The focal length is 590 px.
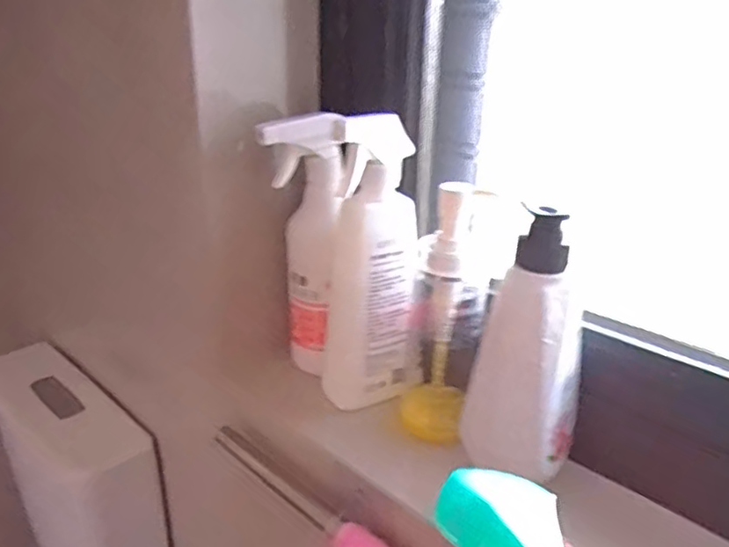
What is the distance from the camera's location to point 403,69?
0.518m

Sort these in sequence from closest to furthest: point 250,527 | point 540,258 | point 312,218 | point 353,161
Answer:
point 540,258 < point 353,161 < point 312,218 < point 250,527

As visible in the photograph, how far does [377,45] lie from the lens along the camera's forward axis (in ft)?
1.687

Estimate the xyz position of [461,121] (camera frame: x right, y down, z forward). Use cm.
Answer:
(8.1, -12.7, 50.5)

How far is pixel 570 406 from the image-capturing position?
1.388 ft

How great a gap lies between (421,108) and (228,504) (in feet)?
2.534

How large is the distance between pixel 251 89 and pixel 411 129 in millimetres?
160

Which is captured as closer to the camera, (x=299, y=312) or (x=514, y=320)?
(x=514, y=320)

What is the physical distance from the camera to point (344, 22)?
51.5 cm

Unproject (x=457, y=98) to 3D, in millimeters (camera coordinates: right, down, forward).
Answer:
(78, -147, 502)

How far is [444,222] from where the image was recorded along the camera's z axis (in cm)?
42.8

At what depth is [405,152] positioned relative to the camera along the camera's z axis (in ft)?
1.527

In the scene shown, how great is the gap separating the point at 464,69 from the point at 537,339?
0.781ft

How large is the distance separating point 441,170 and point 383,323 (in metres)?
0.147

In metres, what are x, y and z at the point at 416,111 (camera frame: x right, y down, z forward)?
(0.046, -0.144, 0.530)

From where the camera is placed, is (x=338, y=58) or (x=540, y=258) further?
(x=338, y=58)

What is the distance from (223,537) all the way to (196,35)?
0.835 metres

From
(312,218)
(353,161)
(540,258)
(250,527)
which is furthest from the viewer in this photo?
(250,527)

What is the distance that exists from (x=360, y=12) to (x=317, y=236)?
0.194 m

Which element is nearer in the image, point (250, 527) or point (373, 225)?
point (373, 225)

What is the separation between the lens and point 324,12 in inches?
20.39

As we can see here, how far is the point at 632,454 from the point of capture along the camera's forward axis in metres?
0.420

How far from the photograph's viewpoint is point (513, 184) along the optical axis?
51.2 centimetres
